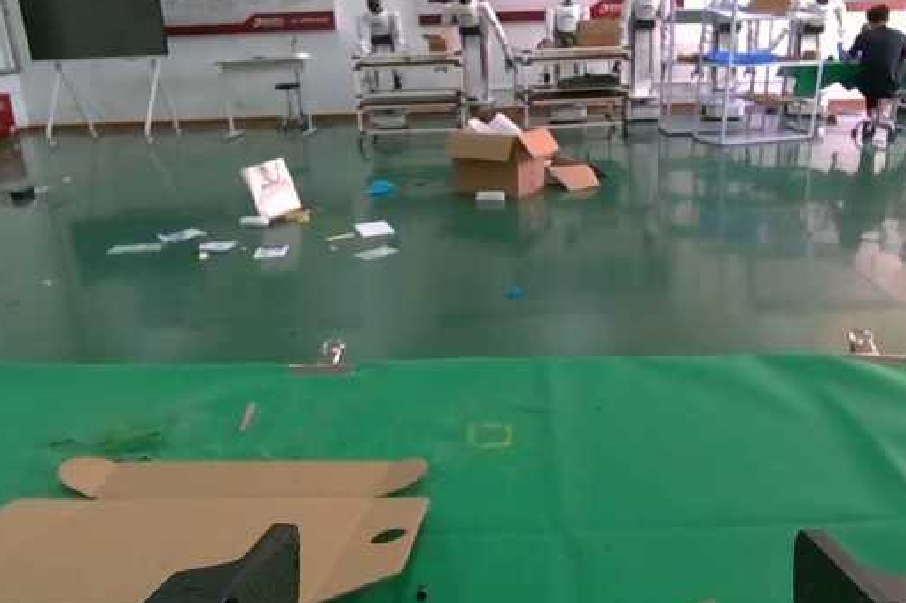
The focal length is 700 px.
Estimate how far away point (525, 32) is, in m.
7.32
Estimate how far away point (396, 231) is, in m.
4.13
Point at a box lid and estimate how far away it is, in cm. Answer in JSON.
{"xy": [98, 477], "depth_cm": 57.8}
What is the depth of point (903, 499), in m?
0.53
